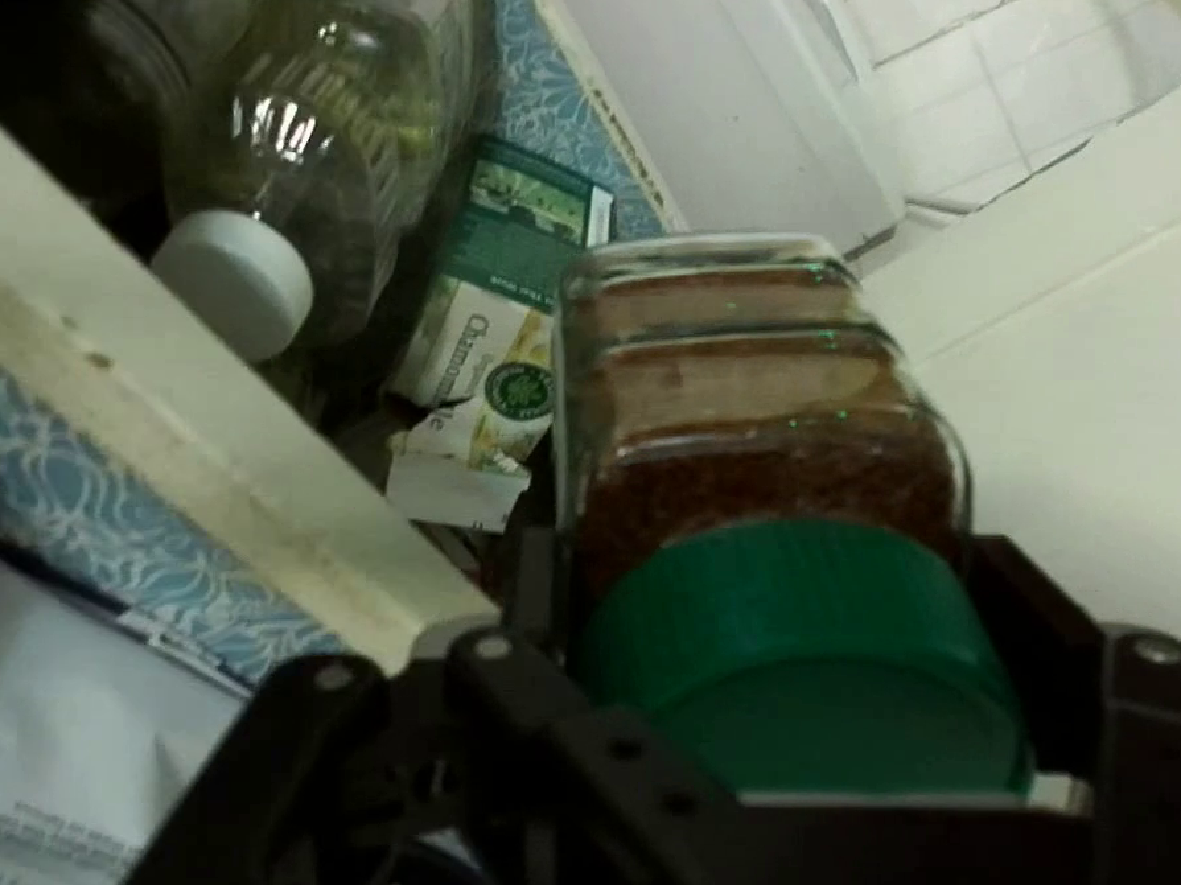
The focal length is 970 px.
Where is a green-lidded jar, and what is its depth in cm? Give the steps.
Pixel: (762, 480)
Opposite edges: (573, 537), (968, 503)
Apparent size = √((968 - 573)² + (537 - 503)²) = 396 px
Actual size ≈ 6.1 cm
Distance from the camera = focal length · actual size / apparent size = 970 · 6.1 / 396 = 14.9 cm
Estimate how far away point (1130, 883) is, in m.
0.075
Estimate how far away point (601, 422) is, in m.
0.150
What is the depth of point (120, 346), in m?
0.149
